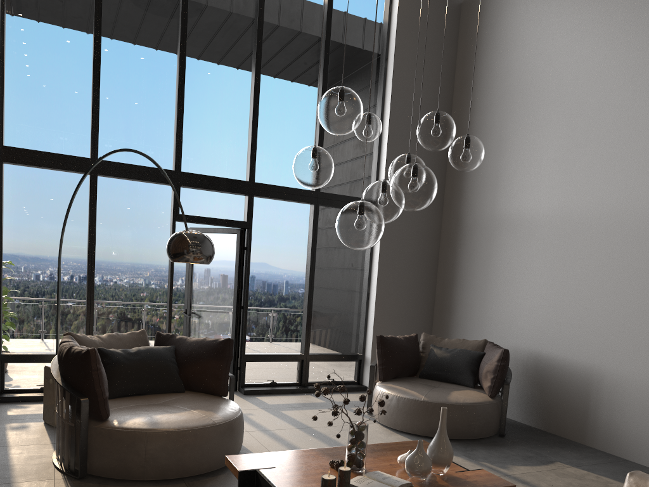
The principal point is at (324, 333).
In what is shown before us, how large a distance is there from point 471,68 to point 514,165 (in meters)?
1.64

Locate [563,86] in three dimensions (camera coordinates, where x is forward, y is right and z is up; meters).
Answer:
(5.79, 2.49, 2.58)

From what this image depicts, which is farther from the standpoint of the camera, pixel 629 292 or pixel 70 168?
pixel 70 168

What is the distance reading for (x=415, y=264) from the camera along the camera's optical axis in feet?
24.5

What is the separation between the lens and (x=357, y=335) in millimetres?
7506

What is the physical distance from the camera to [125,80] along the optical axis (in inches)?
232

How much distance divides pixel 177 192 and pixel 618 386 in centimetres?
493

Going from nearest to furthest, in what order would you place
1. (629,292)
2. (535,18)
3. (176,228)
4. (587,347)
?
(629,292), (587,347), (535,18), (176,228)

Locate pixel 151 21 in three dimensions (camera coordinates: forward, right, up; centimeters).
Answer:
(593, -185, 333)

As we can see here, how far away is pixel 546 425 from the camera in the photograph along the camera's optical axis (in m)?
5.91

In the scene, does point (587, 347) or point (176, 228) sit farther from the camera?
point (176, 228)

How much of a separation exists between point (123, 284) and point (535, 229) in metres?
4.58

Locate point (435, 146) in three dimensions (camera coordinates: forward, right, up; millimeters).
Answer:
(3129, 624, 1058)

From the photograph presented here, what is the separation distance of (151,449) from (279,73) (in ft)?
16.0

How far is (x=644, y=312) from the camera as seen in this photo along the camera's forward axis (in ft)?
16.2

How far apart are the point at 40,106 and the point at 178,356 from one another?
3061 millimetres

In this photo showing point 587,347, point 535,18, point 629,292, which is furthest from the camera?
point 535,18

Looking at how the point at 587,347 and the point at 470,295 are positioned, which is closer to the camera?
the point at 587,347

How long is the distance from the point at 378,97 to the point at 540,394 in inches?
167

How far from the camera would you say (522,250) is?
6.25m

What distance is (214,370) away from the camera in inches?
185

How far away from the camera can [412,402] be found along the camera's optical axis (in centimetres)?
534

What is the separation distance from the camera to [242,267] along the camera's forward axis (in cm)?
668
